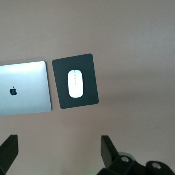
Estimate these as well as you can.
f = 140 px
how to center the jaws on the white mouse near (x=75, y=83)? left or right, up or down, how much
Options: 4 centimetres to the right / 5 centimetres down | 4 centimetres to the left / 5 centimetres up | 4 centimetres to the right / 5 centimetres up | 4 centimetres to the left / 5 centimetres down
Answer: 4 centimetres to the right / 5 centimetres up
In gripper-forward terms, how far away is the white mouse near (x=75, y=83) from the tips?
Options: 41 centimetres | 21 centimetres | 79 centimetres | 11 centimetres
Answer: 41 centimetres
